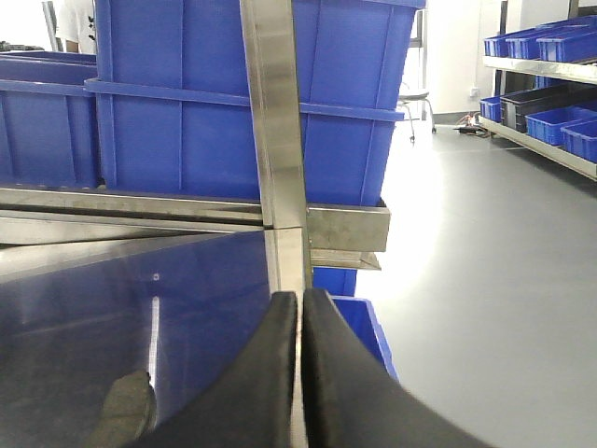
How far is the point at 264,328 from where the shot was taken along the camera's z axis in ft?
0.327

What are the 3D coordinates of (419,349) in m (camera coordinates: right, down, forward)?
(0.498, 0.577, 1.904)

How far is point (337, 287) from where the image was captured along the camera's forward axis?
4.113 ft

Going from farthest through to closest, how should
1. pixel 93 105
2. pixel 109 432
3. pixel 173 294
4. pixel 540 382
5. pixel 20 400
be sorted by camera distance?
pixel 540 382
pixel 93 105
pixel 173 294
pixel 20 400
pixel 109 432

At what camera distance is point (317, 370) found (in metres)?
0.082

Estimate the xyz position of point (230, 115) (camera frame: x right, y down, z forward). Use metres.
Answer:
(-0.099, -0.139, 0.697)

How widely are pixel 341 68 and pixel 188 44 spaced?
0.736ft

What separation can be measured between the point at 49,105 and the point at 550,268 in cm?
248.4

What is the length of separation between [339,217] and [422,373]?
1271 mm

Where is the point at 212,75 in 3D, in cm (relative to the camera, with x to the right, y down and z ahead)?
(-12.4, -19.5, 68.2)

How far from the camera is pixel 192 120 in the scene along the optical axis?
0.700m

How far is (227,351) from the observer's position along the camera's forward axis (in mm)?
399

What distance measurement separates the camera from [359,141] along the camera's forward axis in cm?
74.0

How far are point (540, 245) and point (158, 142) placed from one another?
2.591 metres

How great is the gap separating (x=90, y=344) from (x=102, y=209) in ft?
1.041

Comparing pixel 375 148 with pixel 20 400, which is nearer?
pixel 20 400

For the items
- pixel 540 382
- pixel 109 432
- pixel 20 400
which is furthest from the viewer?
pixel 540 382

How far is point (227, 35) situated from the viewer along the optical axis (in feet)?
2.168

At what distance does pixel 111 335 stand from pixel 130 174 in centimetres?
35.3

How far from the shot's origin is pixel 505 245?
9.022 ft

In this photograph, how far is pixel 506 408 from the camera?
1.587 meters

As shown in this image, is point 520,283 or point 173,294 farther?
point 520,283

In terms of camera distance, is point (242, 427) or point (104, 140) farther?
point (104, 140)
